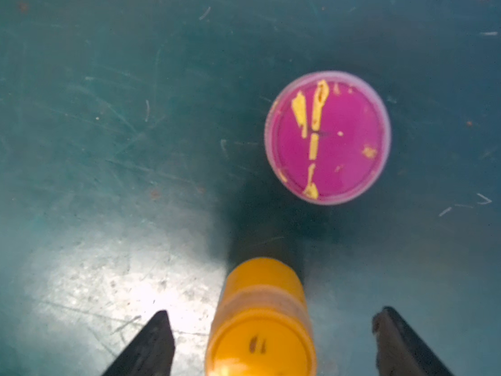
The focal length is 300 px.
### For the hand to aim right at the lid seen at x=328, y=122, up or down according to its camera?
up

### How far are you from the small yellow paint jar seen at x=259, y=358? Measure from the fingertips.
around 1 cm

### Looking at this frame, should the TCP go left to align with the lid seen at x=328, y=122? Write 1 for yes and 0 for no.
0

